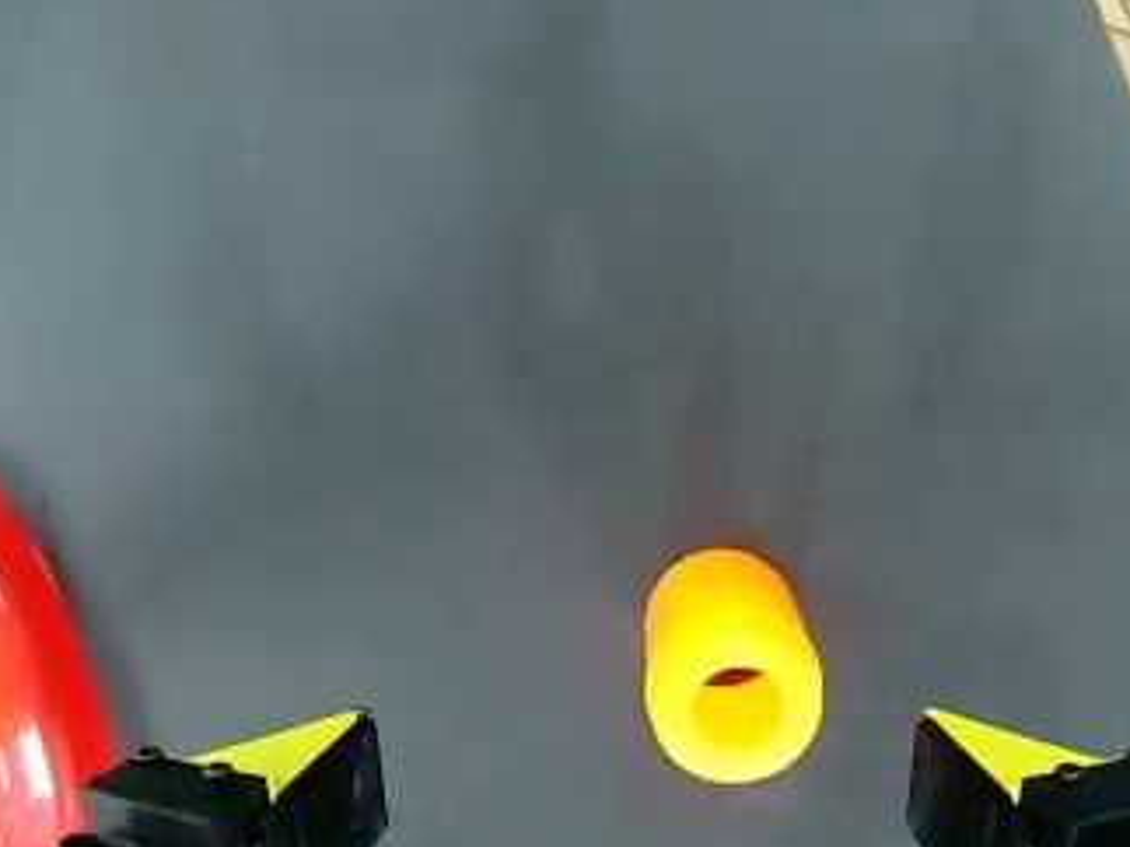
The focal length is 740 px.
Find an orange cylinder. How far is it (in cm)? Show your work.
Location: (732, 673)
Edge pixels: (645, 666), (820, 666)
Size in pixels = 820 − 645 = 175 px
True size ≈ 2.9 cm
Distance = focal length × true size / size in pixels = 740 × 2.9 / 175 = 12.3 cm
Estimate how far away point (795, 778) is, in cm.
16.1
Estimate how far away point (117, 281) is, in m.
0.161
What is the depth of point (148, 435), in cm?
16.3
